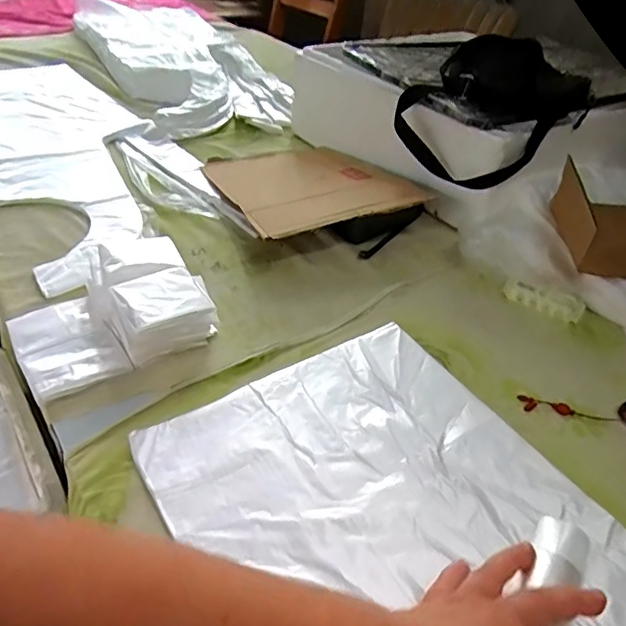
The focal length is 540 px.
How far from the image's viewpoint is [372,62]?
2.918ft

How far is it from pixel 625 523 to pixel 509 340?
21.9 cm

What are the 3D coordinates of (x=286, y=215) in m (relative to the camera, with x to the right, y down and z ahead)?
(-0.034, -0.127, 0.703)

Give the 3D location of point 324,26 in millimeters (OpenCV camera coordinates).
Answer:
(44, -1080, 2040)

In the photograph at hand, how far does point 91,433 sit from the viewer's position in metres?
0.48

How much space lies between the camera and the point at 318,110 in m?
0.96

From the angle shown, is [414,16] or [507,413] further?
[414,16]

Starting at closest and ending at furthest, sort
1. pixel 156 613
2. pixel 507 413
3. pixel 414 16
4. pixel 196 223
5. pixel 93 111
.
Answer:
pixel 156 613, pixel 507 413, pixel 196 223, pixel 93 111, pixel 414 16

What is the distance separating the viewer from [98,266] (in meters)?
0.59

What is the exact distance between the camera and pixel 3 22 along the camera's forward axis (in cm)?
154.8

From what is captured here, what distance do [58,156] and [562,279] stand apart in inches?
31.87

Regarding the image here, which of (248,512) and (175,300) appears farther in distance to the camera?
(175,300)

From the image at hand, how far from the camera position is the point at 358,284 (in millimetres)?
672

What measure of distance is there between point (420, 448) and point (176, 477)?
21.3cm

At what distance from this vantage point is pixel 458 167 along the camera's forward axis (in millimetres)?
712

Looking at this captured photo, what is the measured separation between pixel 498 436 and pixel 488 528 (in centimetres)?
9.5

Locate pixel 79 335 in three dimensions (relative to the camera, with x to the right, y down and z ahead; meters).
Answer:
(-0.246, 0.023, 0.571)

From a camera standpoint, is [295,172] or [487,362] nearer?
[487,362]

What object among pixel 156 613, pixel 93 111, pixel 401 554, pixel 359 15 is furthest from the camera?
pixel 359 15

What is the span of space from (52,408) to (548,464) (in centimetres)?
45.8

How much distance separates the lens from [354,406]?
520 mm

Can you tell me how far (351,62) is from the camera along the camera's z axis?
88.0 centimetres

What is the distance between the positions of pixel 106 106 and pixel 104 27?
0.42m
